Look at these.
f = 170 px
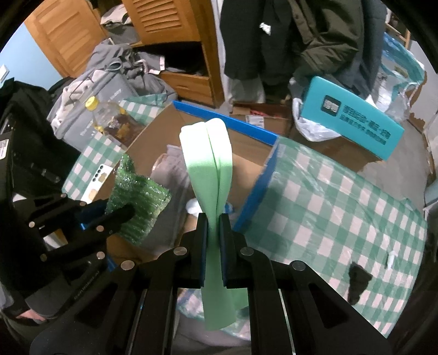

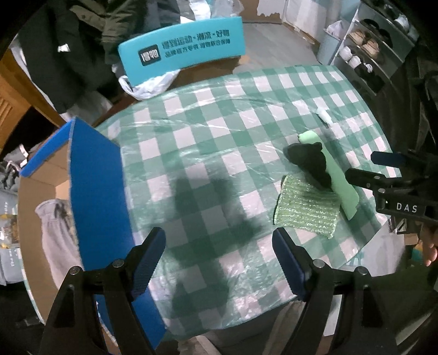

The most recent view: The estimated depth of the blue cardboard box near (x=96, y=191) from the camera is 0.154 m.
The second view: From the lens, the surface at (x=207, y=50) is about 0.345 m away.
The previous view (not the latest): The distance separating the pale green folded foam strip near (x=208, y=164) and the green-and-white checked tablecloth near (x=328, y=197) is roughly 0.286 m.
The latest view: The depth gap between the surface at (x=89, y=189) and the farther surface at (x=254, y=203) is 0.097 m.
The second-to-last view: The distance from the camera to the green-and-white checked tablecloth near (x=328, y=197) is 0.280 m.
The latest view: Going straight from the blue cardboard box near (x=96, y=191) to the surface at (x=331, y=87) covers 0.494 m.
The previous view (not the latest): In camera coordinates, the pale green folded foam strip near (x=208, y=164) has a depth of 0.131 m.
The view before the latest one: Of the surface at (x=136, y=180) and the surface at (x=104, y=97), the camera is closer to the surface at (x=136, y=180).
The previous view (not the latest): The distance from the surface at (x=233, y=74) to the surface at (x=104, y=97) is 0.461 m.
